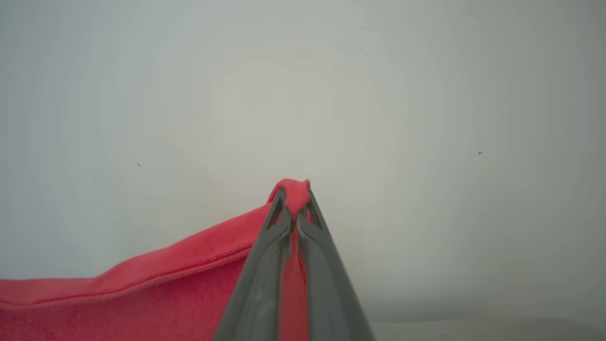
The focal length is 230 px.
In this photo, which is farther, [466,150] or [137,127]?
[137,127]

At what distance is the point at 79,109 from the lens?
42.3 cm

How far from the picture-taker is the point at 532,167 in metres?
0.328

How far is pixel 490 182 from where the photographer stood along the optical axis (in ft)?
1.136

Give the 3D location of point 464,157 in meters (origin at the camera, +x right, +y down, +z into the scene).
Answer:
(0.239, -0.046, 0.340)

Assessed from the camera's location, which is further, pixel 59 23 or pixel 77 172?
pixel 77 172

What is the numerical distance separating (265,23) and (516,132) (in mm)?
388

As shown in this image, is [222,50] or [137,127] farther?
[137,127]

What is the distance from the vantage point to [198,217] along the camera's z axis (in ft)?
1.490

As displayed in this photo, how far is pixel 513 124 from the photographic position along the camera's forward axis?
12.39 inches

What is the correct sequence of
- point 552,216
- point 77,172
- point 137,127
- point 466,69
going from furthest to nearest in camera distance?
point 77,172
point 137,127
point 552,216
point 466,69

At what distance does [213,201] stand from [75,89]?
331 mm

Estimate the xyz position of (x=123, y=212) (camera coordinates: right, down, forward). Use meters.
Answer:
(-0.385, 0.053, 0.482)

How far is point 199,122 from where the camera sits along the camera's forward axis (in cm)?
39.2

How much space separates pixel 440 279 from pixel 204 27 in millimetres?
574

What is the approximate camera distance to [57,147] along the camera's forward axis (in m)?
0.459

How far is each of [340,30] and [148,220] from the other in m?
0.498

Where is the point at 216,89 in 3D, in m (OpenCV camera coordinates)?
(-0.140, -0.158, 0.369)

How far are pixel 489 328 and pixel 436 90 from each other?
1.071 feet

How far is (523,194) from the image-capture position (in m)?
0.343

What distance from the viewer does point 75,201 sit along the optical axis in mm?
496

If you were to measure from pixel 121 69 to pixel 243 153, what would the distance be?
25.3 cm

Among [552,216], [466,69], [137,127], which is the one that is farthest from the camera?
[137,127]
